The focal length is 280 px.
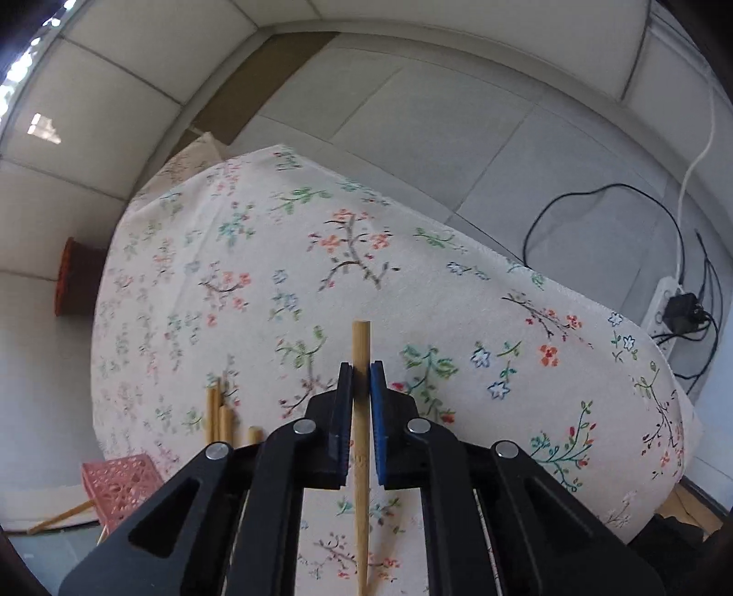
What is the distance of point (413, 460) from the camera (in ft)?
0.22

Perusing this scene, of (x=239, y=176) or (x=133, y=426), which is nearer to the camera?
(x=239, y=176)

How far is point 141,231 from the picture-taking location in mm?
260

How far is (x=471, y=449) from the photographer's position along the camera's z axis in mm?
71

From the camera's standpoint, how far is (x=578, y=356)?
10.7 centimetres

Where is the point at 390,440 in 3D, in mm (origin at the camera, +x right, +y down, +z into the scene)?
(8, 39, 74)

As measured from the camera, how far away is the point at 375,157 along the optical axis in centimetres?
45.7

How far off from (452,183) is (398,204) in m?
0.27

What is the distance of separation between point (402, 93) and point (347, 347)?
0.55 metres

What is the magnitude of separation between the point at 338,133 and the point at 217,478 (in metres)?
0.58

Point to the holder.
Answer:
(120,481)

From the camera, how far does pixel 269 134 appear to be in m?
0.57

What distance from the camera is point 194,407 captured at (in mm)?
197

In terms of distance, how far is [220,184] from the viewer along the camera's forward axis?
0.21 meters

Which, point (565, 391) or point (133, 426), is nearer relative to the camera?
point (565, 391)

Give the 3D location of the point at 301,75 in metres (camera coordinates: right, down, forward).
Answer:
(-0.163, -0.615, 0.567)

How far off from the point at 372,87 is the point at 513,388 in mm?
623

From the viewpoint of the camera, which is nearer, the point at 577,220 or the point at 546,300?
the point at 546,300
